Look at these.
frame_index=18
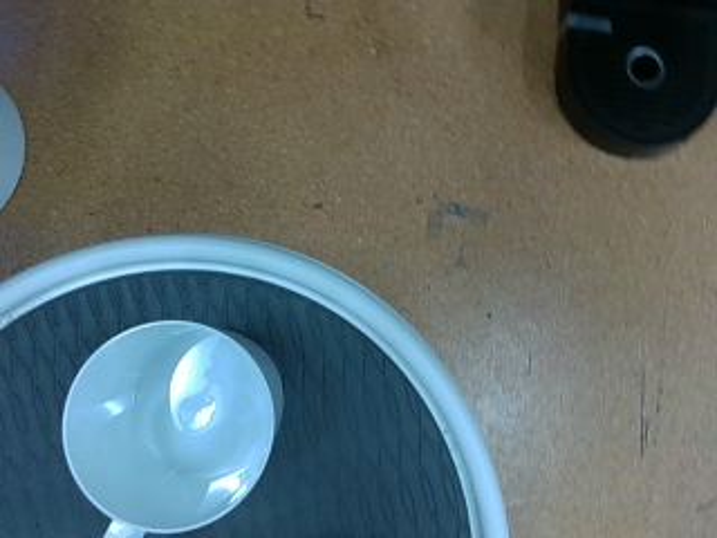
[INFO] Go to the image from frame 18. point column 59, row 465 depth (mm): 314
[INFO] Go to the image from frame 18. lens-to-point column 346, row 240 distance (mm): 509
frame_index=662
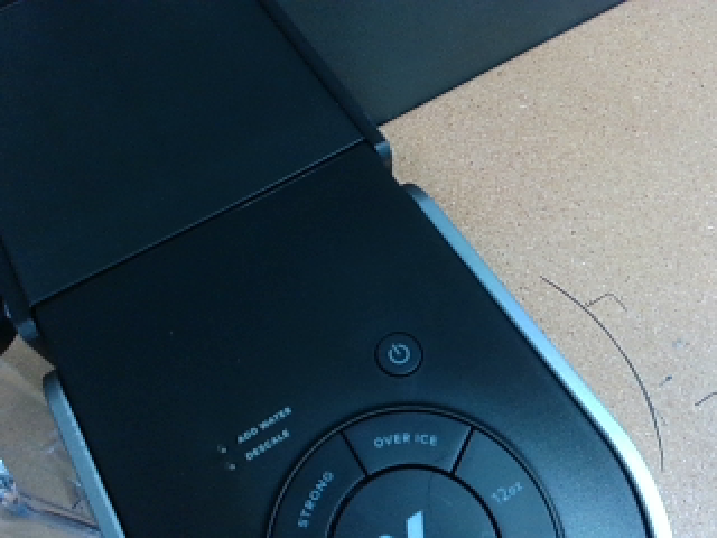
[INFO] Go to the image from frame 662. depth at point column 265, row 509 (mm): 162
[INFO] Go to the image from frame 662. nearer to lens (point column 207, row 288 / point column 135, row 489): point column 135, row 489
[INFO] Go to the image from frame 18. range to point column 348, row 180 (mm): 515
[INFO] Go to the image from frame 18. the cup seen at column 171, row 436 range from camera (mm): 311
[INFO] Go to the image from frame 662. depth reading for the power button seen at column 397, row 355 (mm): 179
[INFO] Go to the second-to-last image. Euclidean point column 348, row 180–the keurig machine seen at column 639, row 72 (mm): 229
